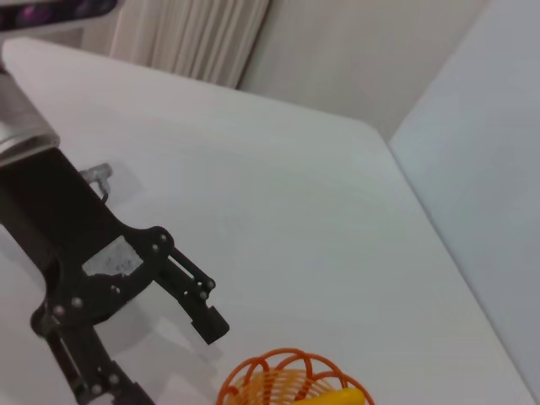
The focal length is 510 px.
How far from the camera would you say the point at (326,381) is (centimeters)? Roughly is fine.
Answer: 34 cm
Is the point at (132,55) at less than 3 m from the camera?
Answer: Yes
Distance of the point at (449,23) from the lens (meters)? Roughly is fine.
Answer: 0.91 m
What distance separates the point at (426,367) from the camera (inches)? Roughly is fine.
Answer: 16 in
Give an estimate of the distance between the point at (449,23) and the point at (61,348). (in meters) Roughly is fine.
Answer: 0.87 m
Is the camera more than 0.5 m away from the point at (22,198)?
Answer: No
